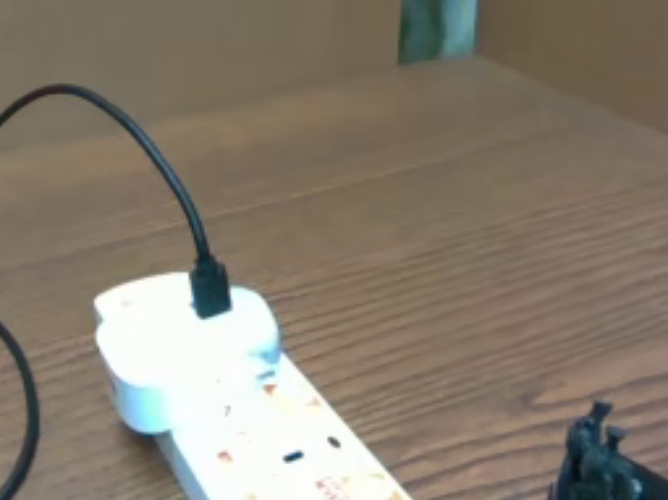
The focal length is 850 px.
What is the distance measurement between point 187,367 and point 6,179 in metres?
0.309

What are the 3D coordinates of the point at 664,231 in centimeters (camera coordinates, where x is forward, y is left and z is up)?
(51.4, -17.4, 1.2)

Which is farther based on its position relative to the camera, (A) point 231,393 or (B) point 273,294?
(B) point 273,294

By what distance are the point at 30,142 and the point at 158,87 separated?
0.108m

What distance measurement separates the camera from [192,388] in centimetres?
31.9

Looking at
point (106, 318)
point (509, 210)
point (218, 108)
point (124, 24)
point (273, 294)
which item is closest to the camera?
point (106, 318)

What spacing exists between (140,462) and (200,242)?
3.82 inches

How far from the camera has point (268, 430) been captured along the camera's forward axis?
0.328 metres

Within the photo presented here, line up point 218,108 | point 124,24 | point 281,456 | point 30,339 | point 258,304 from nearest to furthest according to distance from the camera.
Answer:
point 281,456, point 258,304, point 30,339, point 124,24, point 218,108

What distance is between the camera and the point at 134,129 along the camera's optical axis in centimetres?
33.4

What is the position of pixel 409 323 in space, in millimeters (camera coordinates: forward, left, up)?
(431, -34, -34)

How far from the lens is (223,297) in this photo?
1.082 feet

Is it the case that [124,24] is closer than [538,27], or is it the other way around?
[124,24]

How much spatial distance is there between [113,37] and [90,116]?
63mm

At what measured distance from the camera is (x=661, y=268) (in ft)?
1.573

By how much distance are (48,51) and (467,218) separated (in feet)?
1.022

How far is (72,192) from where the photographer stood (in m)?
0.544

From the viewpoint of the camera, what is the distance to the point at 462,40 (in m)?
0.771

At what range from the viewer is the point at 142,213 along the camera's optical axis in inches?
20.53

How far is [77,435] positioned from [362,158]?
0.302 metres

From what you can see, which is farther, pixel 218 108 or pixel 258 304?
pixel 218 108

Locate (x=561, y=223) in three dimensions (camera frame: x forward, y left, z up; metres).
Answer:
(0.517, -0.123, 0.016)

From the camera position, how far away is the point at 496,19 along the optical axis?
29.06 inches
